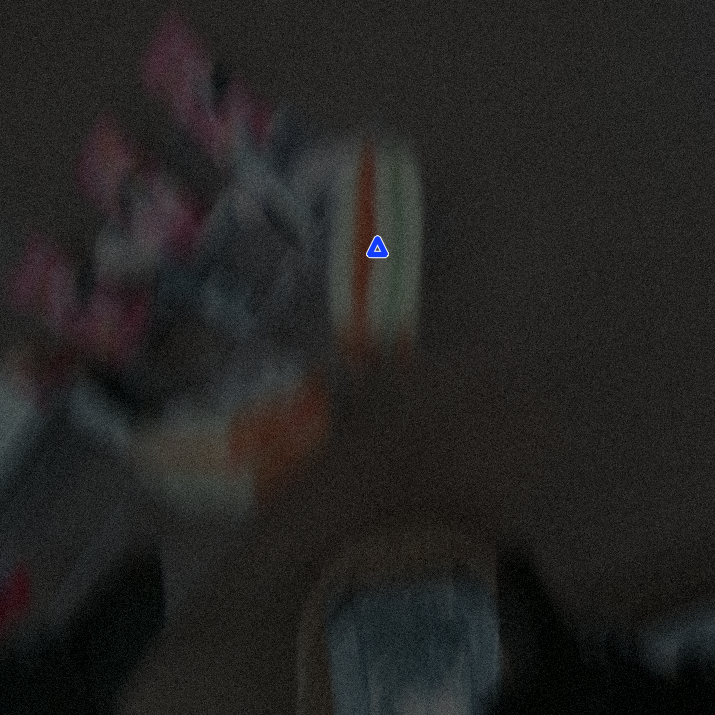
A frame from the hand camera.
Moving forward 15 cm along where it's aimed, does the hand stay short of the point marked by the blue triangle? Yep
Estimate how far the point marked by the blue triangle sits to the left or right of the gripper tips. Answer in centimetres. Right: 1.2 cm
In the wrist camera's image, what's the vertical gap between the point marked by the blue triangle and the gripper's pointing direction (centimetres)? Up: 9.4 cm
